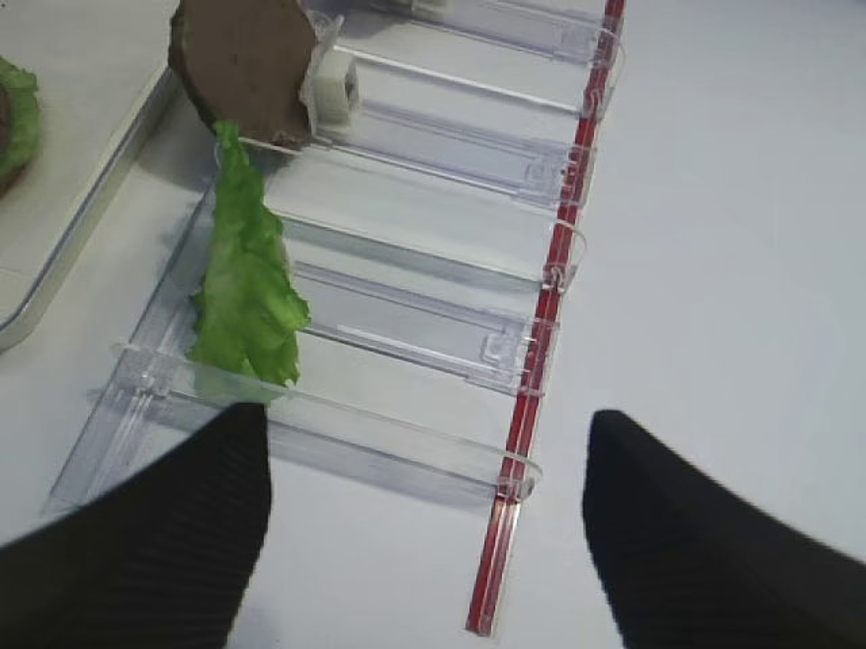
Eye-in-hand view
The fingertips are 0.173 meters off the table.
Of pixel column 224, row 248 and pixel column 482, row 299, pixel column 482, row 299 is lower.
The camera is 0.294 meters above the table.
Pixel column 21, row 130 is 0.024 meters above the table.
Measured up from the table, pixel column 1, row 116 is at 0.028 meters.
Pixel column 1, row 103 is 0.029 meters above the table.
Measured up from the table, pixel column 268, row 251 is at 0.088 meters.
